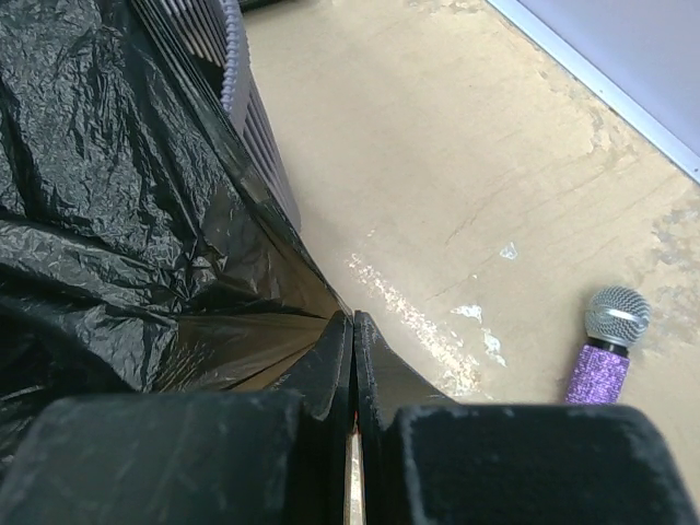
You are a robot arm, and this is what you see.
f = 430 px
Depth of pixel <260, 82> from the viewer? around 0.445 m
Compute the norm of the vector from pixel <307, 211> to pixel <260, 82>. around 0.146 m
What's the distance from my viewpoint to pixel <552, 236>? around 0.424 m
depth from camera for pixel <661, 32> around 0.377 m
